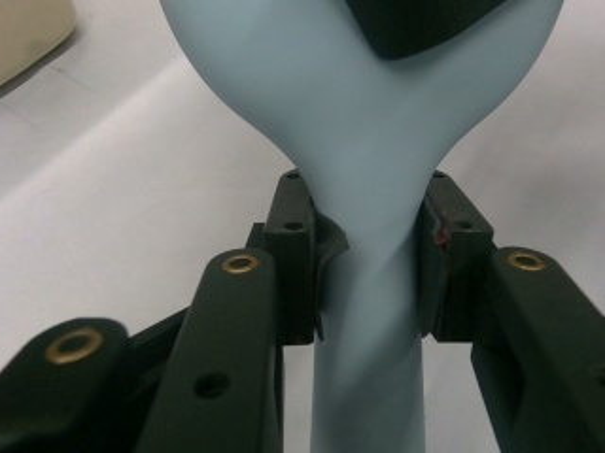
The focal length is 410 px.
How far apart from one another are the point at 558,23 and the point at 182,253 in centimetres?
25.1

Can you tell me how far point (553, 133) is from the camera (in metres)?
0.20

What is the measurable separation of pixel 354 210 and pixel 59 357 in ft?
0.18

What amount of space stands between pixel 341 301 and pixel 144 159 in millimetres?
149

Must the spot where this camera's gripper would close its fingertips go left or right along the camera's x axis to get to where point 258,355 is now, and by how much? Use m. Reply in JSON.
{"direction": "left", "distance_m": 0.021}

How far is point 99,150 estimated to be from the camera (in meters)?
0.20

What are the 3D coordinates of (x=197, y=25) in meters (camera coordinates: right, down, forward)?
(-0.018, -0.035, 0.072)

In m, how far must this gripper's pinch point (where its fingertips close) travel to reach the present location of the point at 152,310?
0.11

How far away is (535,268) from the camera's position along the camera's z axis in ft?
0.23

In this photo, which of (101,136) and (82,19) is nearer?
(101,136)

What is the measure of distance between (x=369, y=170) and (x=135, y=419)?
0.189ft

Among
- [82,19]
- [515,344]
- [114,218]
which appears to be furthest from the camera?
[82,19]

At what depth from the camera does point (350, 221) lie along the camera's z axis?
8.7cm

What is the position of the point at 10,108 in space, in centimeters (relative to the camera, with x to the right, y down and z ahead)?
(-14.4, -5.9, 21.6)

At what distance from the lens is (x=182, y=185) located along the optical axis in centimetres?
19.5

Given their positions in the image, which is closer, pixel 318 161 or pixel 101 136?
pixel 318 161

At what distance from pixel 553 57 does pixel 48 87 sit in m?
0.27

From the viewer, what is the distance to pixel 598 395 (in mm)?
43

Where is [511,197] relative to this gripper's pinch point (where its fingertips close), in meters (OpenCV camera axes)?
(0.084, -0.009, 0.079)

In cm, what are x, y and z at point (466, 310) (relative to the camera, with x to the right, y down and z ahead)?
(3.1, 1.6, 7.6)

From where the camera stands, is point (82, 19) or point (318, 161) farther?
point (82, 19)

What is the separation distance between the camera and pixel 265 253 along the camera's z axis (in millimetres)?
77

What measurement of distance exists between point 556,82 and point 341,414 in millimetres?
219

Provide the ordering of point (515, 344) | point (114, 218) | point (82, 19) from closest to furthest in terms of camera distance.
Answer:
point (515, 344)
point (114, 218)
point (82, 19)

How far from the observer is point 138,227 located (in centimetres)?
18.7

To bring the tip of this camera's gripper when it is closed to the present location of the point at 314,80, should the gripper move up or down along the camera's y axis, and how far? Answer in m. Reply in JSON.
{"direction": "up", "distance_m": 0.022}

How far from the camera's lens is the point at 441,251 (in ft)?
0.25
